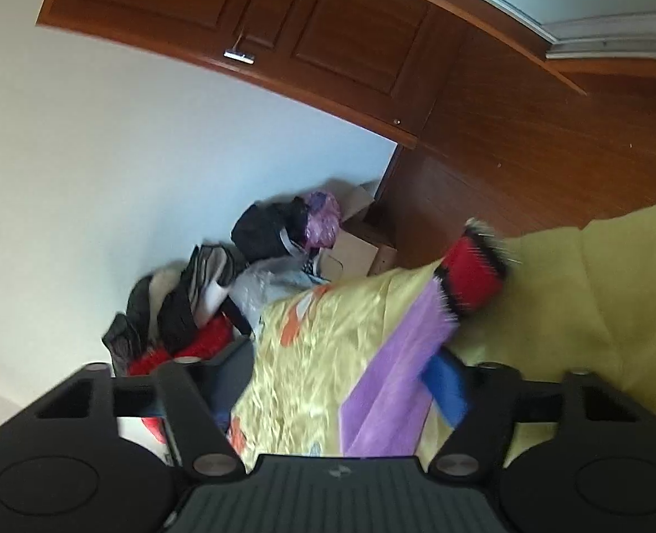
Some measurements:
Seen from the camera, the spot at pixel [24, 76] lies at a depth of 5.2ft.
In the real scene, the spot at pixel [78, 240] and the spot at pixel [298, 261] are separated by 4.1ft, point to point.
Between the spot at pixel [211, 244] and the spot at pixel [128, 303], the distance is 1.6ft.
